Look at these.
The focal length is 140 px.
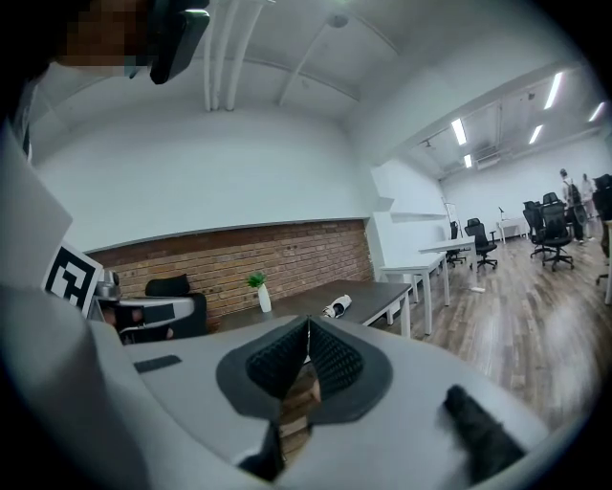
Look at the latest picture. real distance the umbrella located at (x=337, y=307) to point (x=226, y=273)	92.0 cm
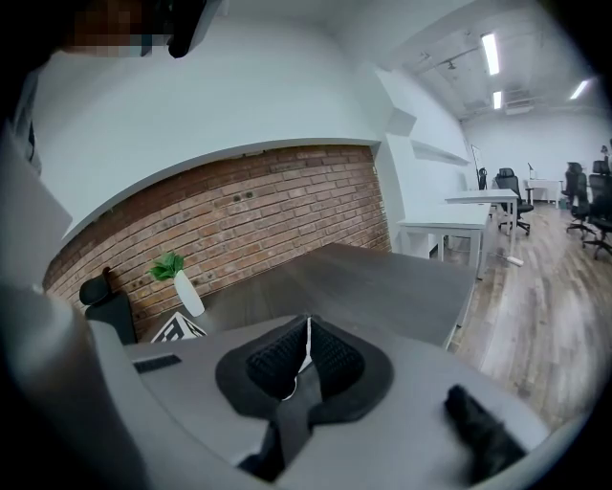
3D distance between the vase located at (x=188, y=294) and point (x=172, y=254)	18.4 cm
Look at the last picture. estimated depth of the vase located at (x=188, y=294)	49.4 cm
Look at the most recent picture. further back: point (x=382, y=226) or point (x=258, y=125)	point (x=382, y=226)
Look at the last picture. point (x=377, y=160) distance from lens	108.7 cm
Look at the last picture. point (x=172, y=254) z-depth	47.8 cm
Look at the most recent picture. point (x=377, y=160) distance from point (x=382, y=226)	59.1 cm
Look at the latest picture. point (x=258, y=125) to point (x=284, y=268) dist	79.3 cm
